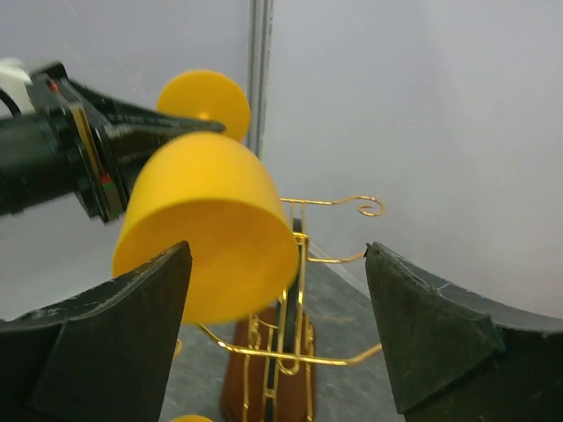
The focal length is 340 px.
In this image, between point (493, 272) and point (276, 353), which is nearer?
point (276, 353)

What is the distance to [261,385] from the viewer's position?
0.510 m

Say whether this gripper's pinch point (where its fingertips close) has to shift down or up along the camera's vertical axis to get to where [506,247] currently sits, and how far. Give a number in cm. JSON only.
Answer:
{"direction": "down", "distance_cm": 3.1}

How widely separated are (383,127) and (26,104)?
0.460 metres

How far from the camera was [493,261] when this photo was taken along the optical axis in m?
0.478

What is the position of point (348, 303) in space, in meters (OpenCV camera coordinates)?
(0.131, 0.178, 0.666)

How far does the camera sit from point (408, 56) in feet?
1.565

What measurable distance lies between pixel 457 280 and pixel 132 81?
617mm

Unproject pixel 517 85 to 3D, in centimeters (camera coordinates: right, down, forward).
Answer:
(27.2, -14.5, 39.0)

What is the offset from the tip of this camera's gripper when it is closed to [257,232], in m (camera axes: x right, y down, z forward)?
(-0.009, -0.007, 0.010)

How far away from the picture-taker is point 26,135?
194 mm

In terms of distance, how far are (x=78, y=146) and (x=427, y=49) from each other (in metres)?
0.445

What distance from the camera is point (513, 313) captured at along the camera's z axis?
73 millimetres

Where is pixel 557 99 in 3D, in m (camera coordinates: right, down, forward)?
(0.299, -0.122, 0.368)

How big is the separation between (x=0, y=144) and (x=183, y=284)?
141mm

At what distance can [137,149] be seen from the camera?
0.673 feet

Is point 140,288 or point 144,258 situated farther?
point 144,258

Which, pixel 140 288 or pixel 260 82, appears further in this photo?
pixel 260 82

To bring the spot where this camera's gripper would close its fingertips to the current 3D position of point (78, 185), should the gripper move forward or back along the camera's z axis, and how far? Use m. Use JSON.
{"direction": "forward", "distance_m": 0.059}

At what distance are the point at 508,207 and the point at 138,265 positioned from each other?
0.460 m

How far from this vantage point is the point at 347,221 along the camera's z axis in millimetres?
674

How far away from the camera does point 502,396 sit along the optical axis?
63 mm

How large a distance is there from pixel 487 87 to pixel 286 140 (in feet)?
1.336

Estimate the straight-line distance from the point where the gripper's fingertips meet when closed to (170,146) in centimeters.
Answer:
8.1

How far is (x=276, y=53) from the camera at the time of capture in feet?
2.224

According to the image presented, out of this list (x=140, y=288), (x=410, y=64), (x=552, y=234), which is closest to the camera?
(x=140, y=288)

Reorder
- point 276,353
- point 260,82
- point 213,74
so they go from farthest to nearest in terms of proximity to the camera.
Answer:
point 260,82 > point 276,353 > point 213,74
